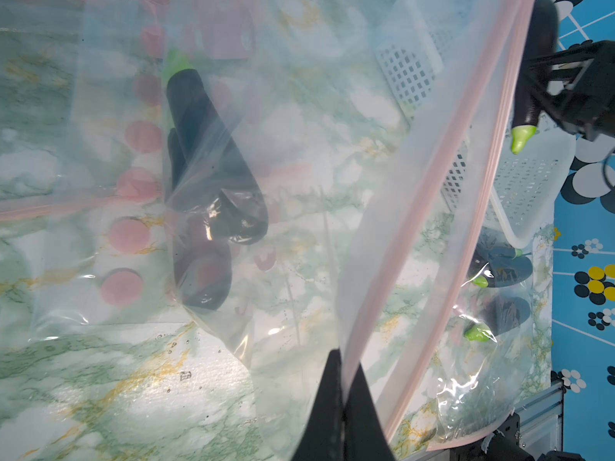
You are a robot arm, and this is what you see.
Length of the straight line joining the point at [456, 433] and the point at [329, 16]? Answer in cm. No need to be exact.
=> 61 centimetres.
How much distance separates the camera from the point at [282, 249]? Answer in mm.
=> 298 millimetres.
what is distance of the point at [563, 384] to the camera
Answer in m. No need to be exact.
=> 0.59 metres.
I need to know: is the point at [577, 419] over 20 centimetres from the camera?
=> Yes.
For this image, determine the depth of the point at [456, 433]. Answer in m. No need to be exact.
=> 0.41 metres.
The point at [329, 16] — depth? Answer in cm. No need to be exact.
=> 31 centimetres.
